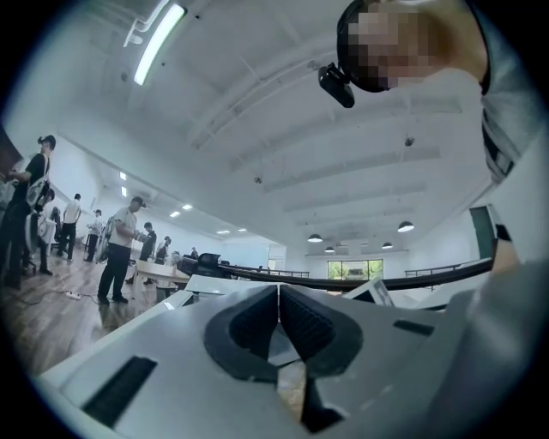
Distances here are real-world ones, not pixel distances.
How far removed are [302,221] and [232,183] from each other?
354.7 centimetres

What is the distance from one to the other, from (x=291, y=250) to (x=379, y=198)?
13.358 ft

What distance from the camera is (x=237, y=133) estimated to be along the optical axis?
2386mm

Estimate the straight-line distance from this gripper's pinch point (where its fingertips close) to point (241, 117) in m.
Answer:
2.862

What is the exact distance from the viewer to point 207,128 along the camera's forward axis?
202.6cm

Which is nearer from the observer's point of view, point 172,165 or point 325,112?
point 325,112

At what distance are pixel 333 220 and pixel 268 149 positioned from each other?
12.749ft

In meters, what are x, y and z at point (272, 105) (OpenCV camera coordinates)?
(-0.058, -1.998, 1.829)

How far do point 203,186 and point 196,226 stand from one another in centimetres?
309.1

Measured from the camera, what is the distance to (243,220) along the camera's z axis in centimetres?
381.8

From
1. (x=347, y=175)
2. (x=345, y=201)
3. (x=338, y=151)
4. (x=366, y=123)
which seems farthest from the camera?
(x=345, y=201)

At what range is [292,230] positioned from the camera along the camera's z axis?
243.75 inches

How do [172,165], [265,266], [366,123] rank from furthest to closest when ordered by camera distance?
1. [265,266]
2. [172,165]
3. [366,123]

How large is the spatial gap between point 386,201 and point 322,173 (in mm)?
2731

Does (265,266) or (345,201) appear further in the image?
(265,266)

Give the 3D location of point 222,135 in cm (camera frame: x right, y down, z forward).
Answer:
(-115.7, -184.2, 239.7)

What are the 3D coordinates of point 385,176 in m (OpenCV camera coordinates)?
(3.163, -1.245, 2.942)

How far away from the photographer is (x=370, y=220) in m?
4.719

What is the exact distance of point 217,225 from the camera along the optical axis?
17.066 feet

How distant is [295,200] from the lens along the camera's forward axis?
480.1cm

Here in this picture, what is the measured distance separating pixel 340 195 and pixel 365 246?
3.260 m

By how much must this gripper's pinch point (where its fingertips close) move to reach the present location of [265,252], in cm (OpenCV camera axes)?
(-44.3, 136.9, 526.6)

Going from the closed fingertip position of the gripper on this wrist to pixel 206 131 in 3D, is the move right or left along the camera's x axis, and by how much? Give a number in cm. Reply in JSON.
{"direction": "left", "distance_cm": 143.7}

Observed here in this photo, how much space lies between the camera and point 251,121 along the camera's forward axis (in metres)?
2.131

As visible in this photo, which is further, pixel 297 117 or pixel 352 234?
pixel 352 234

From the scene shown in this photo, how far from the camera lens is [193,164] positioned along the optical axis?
2560 millimetres

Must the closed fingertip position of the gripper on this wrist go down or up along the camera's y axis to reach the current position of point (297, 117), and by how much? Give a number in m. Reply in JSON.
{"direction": "up", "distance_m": 1.954}
